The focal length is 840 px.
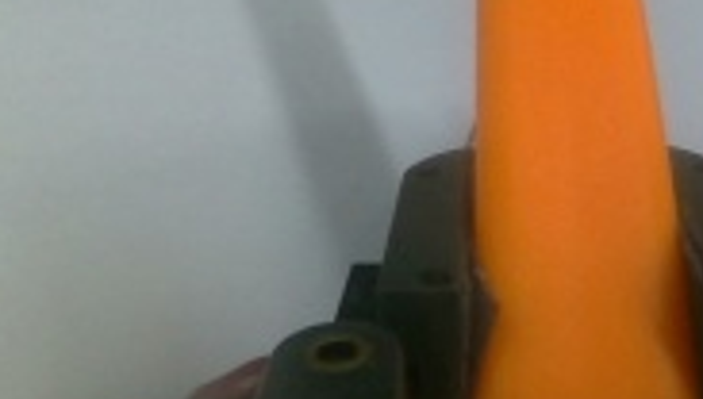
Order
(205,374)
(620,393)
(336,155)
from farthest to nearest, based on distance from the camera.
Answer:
(336,155) > (205,374) > (620,393)

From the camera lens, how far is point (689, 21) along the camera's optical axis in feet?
0.732

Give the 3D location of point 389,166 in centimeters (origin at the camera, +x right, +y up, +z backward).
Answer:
(0.9, 0.7, -18.0)

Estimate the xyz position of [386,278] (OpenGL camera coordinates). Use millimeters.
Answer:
(4, -7, -79)

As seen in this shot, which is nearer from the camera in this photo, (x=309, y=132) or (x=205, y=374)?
(x=205, y=374)

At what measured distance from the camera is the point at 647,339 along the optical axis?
75 millimetres

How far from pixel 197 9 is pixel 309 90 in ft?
0.114

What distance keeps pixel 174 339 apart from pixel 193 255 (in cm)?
1.7

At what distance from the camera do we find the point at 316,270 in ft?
0.535

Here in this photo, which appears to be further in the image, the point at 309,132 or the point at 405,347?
the point at 309,132

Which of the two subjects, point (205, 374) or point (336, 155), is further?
point (336, 155)

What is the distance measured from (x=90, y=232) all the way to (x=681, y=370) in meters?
0.118

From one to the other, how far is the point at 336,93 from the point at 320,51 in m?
0.013

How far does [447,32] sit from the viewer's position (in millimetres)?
207

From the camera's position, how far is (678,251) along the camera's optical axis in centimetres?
8.0

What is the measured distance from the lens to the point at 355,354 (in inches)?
2.88

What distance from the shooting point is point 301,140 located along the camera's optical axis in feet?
0.596

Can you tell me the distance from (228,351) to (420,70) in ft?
0.271

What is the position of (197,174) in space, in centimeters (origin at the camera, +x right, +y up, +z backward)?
(-3.0, 0.5, -17.3)

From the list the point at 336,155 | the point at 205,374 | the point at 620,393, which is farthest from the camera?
the point at 336,155

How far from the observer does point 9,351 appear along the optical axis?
14.8 cm

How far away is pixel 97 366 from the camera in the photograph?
148 millimetres
